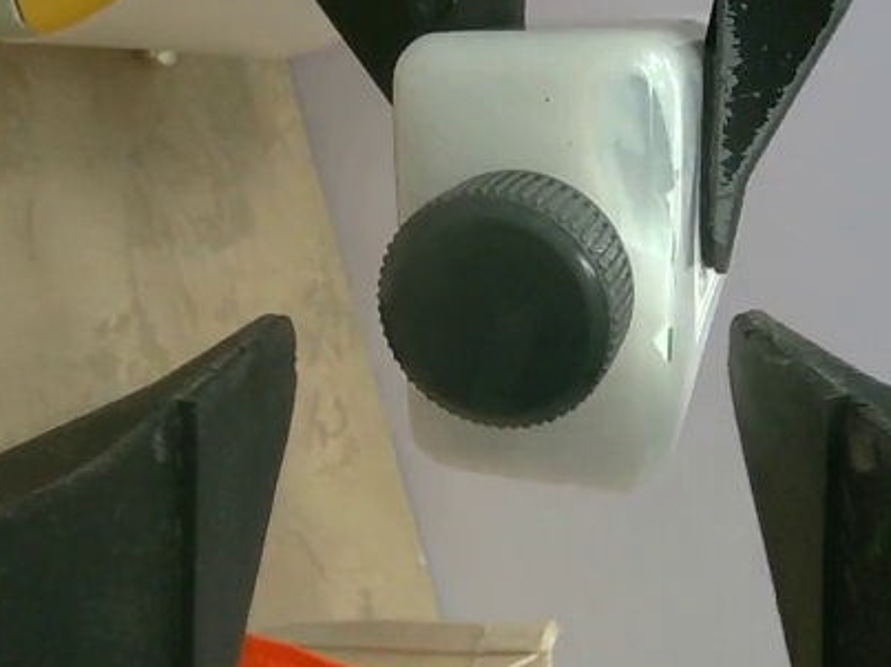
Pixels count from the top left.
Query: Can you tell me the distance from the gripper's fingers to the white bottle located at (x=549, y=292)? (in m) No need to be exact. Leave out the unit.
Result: 0.03
